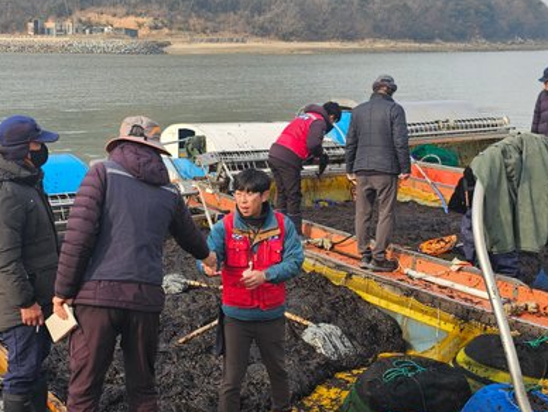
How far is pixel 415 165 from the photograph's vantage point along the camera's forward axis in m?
11.8

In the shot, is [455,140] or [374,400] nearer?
[374,400]

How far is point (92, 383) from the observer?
10.5 ft

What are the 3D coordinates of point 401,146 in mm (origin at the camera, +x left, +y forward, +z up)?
(-1089, 6753, 510)

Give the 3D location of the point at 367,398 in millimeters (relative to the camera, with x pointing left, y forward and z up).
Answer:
(-536, 4438, -1101)

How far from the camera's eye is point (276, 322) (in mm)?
4315

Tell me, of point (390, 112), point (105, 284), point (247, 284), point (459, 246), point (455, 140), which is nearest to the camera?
point (105, 284)

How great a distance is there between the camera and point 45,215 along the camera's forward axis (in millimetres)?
3561

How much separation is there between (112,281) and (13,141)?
0.80 meters

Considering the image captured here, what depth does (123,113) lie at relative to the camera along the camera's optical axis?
33.6 m

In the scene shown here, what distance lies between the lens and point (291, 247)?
4.25 meters

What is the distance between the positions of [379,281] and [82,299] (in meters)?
3.96

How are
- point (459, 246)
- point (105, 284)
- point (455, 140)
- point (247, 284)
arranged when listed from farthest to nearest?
point (455, 140) > point (459, 246) > point (247, 284) > point (105, 284)

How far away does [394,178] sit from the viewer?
272 inches

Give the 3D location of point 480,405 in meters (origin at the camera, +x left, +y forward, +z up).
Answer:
(-1.08, 4.08, -1.05)

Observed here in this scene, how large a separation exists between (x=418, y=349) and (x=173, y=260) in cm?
299

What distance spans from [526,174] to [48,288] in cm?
212

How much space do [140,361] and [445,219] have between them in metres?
7.33

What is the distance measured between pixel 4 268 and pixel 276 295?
1.51 meters

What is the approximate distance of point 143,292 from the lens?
3200 millimetres

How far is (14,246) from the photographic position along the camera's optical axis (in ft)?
10.9

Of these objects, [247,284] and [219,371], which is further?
[219,371]

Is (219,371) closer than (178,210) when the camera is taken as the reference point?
No
